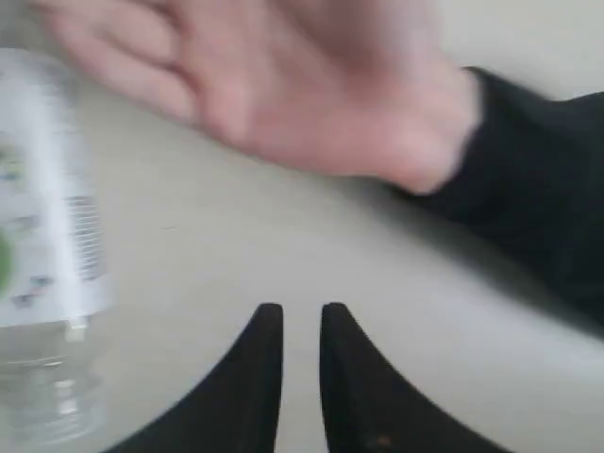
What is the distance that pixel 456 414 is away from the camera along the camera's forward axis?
1.013 ft

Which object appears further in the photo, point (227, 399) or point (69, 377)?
point (69, 377)

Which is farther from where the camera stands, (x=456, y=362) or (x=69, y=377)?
(x=456, y=362)

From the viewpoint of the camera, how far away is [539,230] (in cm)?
21.7

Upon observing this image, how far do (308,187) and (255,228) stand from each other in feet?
0.14

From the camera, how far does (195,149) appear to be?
10.64 inches

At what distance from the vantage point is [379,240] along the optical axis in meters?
0.30

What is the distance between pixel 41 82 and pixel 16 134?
3.0 cm

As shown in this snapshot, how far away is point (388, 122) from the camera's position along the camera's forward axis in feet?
0.57

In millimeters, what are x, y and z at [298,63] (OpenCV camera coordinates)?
(-1, -53, 172)

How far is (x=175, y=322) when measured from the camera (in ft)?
0.86

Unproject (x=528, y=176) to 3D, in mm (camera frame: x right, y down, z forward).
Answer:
(99, -13, 203)

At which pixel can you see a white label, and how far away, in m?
[42, 245], 0.246 m

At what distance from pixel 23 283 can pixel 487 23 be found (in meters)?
0.34

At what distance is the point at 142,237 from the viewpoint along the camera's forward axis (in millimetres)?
260

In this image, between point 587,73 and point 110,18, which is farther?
point 587,73

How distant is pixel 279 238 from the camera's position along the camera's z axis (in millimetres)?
281

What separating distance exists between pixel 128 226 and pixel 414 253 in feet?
0.58
